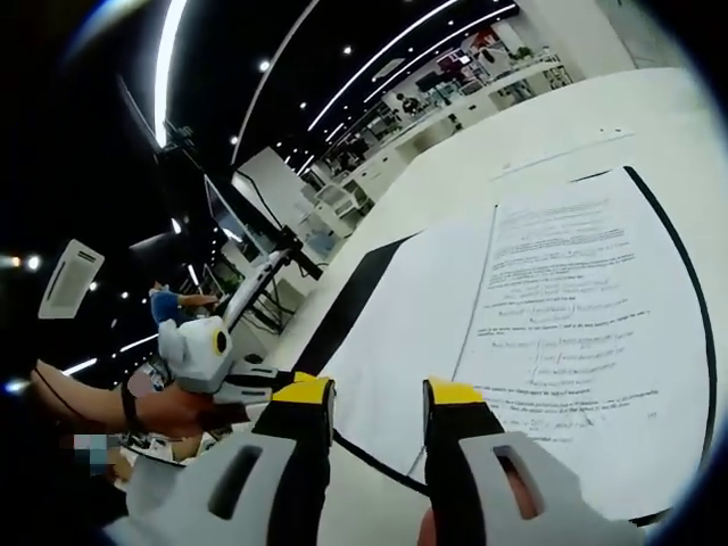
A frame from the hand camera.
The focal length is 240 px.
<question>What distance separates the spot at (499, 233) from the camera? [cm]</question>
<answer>About 23.2 cm from the camera.</answer>
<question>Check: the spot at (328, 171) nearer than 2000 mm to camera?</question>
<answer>Nope.</answer>
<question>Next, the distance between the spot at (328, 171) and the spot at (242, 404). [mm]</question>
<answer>Somewhere around 5524 mm.</answer>
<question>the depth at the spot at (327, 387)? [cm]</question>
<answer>Estimated at 9.2 cm.</answer>
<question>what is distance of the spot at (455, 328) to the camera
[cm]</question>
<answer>Estimated at 19.3 cm.</answer>
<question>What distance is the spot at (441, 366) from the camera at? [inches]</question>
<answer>The depth is 6.8 in.</answer>
